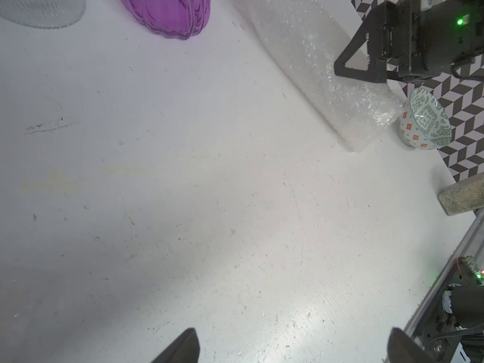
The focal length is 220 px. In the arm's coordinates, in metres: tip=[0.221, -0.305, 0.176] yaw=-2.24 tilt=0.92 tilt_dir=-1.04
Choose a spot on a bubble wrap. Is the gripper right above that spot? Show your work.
Bubble wrap: at (304, 38)
Going straight down, the gripper lands at: (206, 307)
Offset right in the image ~ 0.096 m
Offset up in the image ~ 0.350 m
Image right, in the arm's axes = (cos(yaw), sin(yaw)) = (cos(-2.24), sin(-2.24)) = (-0.620, -0.784)
Image up, in the arm's axes = (-sin(yaw), cos(yaw)) = (0.784, -0.620)
Move = offset right * image right + offset up * image up = 0.096 * (-0.620, -0.784) + 0.350 * (0.784, -0.620) = (0.215, -0.292) m
New position = tip + move = (0.221, -0.305) + (0.215, -0.292) = (0.436, -0.597) m
Length of the move = sqrt(0.215**2 + (-0.292)**2) = 0.363 m
Lined up (within 0.02 m)? 0.363 >= 0.02, so no
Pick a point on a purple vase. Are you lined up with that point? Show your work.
Purple vase: at (175, 18)
Going straight down, the gripper lands at: (206, 307)
Offset right in the image ~ -0.080 m
Offset up in the image ~ 0.325 m
Image right, in the arm's axes = (cos(yaw), sin(yaw)) = (cos(-2.24), sin(-2.24)) = (-0.620, -0.784)
Image up, in the arm's axes = (-sin(yaw), cos(yaw)) = (0.784, -0.620)
Move = offset right * image right + offset up * image up = -0.080 * (-0.620, -0.784) + 0.325 * (0.784, -0.620) = (0.304, -0.139) m
New position = tip + move = (0.221, -0.305) + (0.304, -0.139) = (0.525, -0.444) m
Length of the move = sqrt(0.304**2 + (-0.139)**2) = 0.334 m
Lined up (within 0.02 m)? 0.334 >= 0.02, so no
